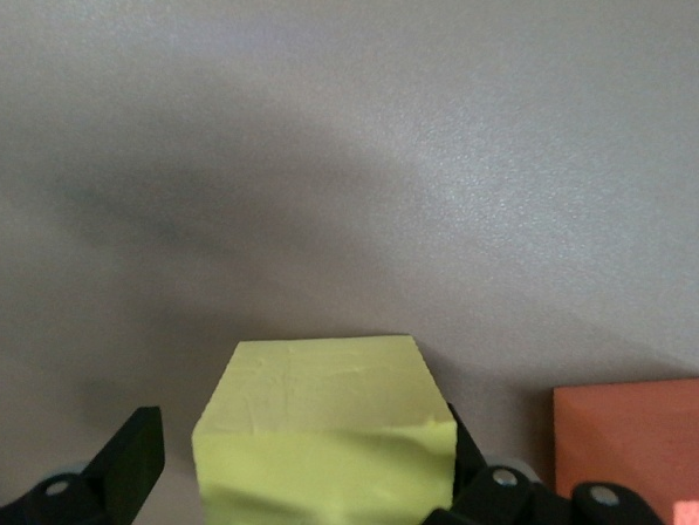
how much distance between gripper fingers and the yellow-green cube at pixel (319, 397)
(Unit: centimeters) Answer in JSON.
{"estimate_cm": 4.7}
